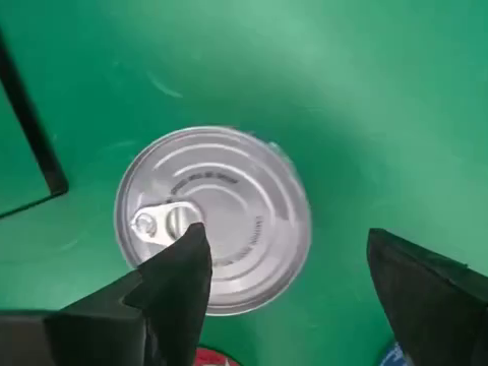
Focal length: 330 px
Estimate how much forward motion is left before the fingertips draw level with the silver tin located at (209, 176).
3.2 cm forward.
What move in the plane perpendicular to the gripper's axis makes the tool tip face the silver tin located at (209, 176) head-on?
Approximately 3.1 cm left and 1.1 cm up.
